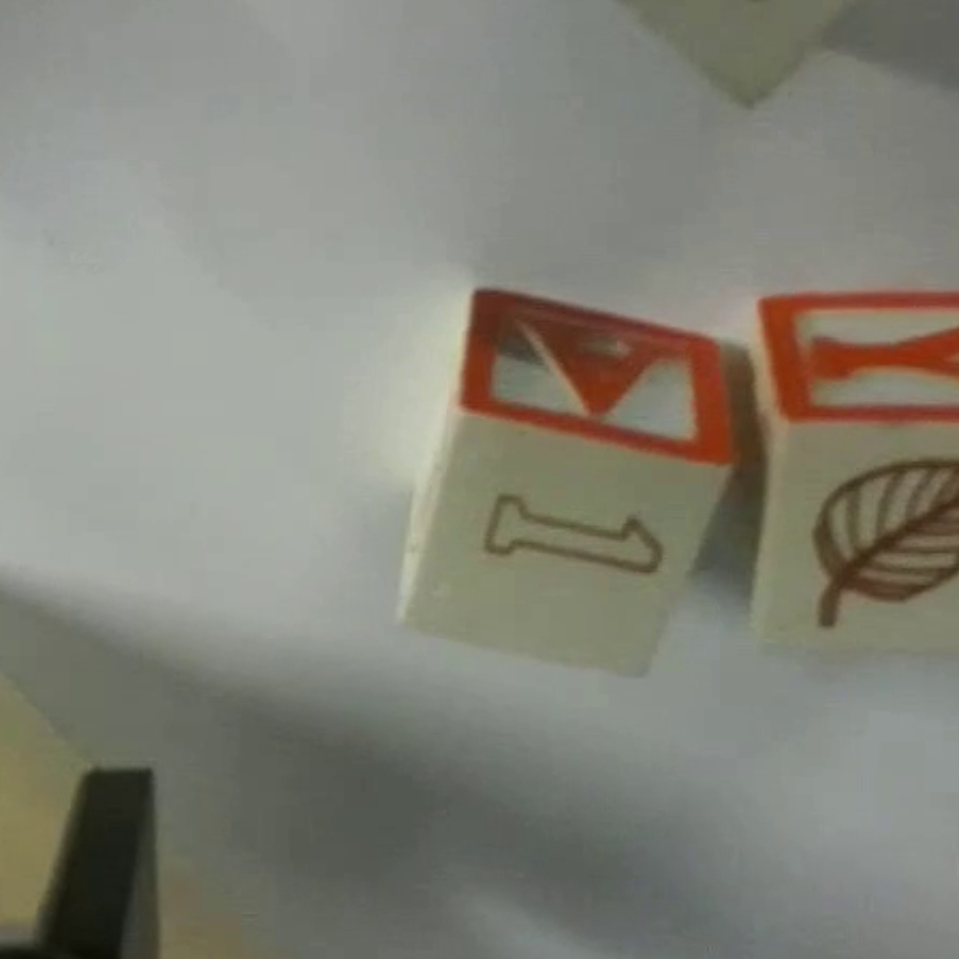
<question>So how far away from us is the block near [584, 447] in this picture in centimetres? Roughly is fine. Tell me briefly.</question>
<answer>Roughly 16 cm from the viewpoint.</answer>
<question>How broad is the block near [584, 447] in centimetres? Roughly is fine. Tell me briefly.</question>
<answer>Around 3 cm, I'd say.</answer>
